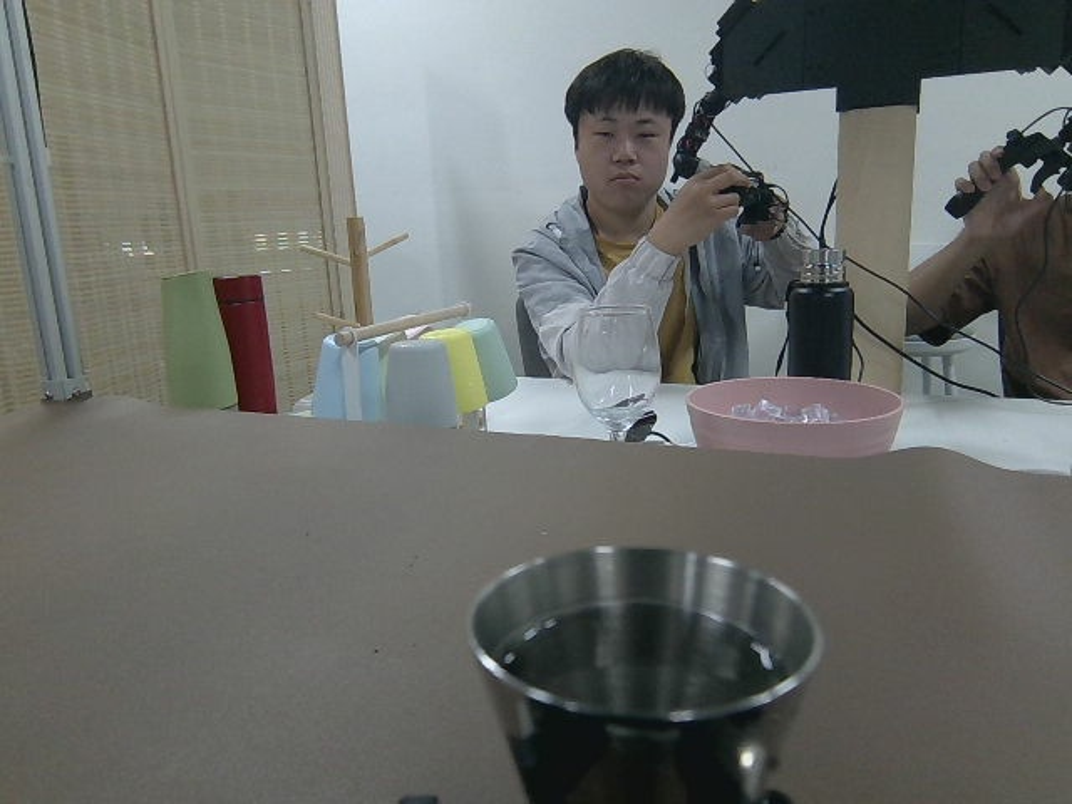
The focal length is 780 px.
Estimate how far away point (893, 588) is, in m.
0.351
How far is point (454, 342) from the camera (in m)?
0.809
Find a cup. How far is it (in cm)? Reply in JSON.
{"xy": [645, 669], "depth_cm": 12.2}
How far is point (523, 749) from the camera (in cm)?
9.9
